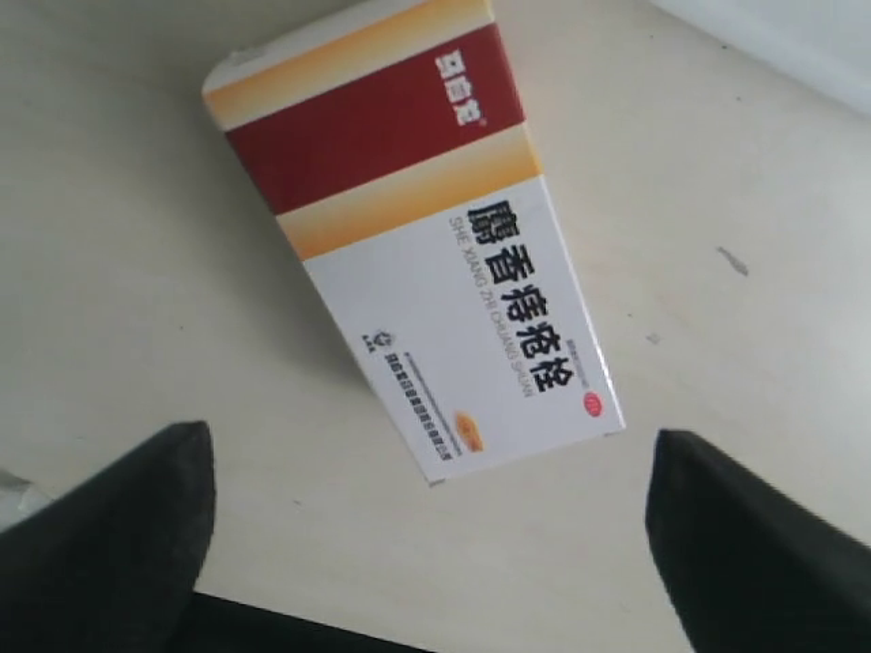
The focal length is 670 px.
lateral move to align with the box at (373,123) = 1.3 centimetres left.
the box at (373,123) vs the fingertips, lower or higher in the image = Higher.
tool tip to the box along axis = 3.6 centimetres.
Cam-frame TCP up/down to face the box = Up.
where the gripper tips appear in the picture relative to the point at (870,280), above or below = Below.
